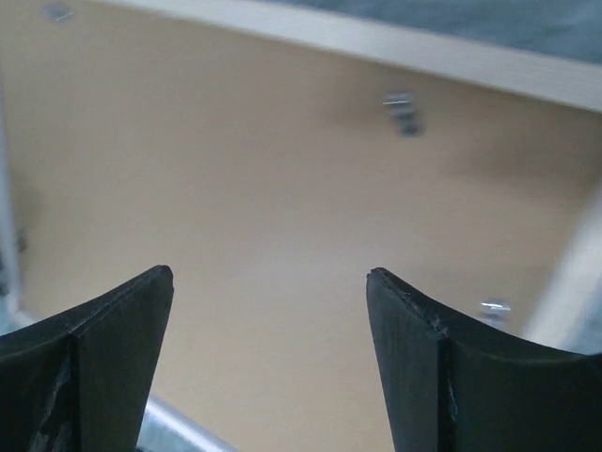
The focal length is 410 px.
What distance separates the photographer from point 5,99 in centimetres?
33.2

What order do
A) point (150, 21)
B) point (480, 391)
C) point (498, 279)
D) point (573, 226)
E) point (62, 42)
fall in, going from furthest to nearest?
point (62, 42) > point (150, 21) > point (498, 279) > point (573, 226) > point (480, 391)

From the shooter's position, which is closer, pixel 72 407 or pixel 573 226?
pixel 72 407

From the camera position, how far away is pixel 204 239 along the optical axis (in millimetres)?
285

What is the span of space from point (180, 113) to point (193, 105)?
1.2 cm

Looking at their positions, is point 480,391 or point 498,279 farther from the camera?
point 498,279

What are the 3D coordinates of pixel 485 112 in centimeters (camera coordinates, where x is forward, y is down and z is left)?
(18.6, -5.1, -8.3)

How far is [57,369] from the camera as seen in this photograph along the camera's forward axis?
0.242 ft

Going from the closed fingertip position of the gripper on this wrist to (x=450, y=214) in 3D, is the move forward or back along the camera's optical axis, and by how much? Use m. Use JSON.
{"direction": "forward", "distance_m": 0.058}

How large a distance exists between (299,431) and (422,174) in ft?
0.704

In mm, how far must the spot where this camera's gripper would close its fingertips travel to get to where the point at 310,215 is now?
98

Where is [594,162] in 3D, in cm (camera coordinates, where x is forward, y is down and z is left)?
(17.5, -2.7, -12.4)

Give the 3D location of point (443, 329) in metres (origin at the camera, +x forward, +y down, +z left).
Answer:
(0.088, 0.022, -0.030)

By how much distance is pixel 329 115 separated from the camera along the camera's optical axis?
217 millimetres

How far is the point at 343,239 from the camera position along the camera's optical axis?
0.238 m

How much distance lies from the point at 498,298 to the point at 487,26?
0.128m

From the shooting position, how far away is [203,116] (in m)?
0.252

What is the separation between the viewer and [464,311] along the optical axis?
0.220 m

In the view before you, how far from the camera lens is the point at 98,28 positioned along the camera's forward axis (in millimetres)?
265

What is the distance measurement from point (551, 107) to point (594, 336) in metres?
0.110

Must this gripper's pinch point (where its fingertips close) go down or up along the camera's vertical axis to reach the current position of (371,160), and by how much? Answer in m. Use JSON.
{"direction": "up", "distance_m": 0.052}

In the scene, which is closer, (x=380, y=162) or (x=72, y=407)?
(x=72, y=407)

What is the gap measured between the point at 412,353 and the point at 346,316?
0.158 m

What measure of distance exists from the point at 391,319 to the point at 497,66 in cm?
12.9

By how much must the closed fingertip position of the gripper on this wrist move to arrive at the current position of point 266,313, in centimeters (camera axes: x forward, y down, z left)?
(13.3, 4.2, 1.2)

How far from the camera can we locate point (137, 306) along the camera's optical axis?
114 millimetres

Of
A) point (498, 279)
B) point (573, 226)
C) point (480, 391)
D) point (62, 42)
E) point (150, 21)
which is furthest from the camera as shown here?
point (62, 42)
